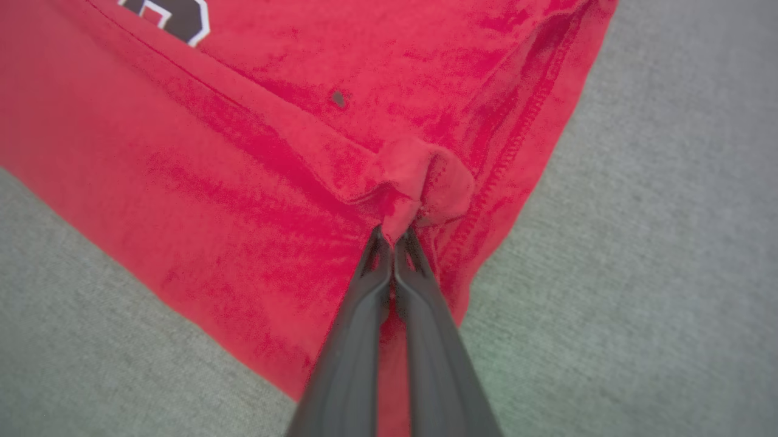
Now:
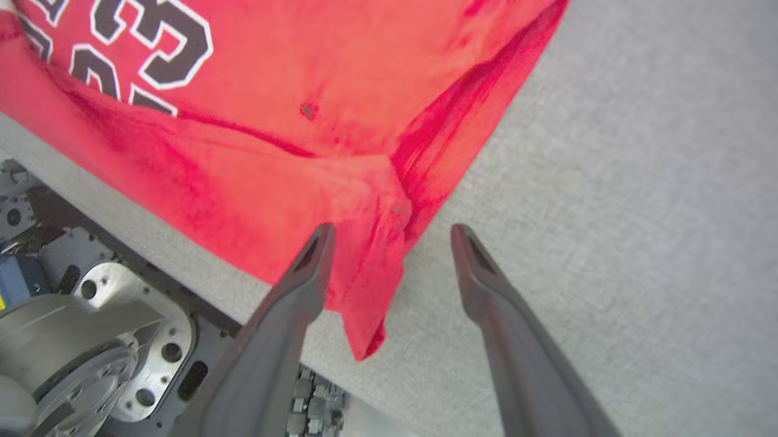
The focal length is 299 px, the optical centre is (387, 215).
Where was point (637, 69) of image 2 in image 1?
[665, 241]
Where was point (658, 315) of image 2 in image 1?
out of view
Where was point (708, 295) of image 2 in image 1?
out of view
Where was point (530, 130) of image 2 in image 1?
[532, 341]
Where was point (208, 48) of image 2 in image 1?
moved
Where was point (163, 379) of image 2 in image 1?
out of view
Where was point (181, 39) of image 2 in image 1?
moved
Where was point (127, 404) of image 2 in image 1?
out of view
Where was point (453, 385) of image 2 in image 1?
out of view
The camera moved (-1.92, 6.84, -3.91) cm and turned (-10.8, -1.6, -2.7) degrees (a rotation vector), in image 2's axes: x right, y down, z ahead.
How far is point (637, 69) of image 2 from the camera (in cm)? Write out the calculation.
Same point in image 1: (665, 241)
Lens distortion: too large to triangulate
Depth ≈ 14.5 cm
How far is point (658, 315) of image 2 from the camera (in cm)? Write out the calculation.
Same point in image 1: out of view, so can't triangulate
Depth ≈ 14.7 cm
